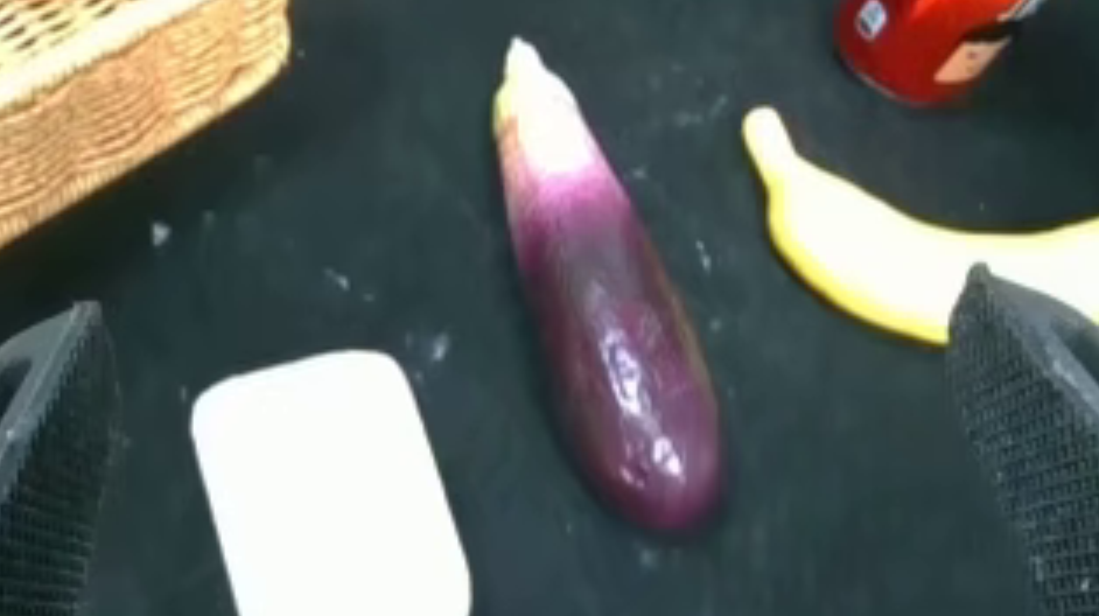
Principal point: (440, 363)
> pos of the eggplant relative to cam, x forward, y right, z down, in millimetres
(316, 52, 4)
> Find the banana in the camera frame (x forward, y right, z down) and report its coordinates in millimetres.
(366, 145, -32)
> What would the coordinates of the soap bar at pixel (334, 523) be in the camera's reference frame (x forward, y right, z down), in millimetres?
(295, -28, 42)
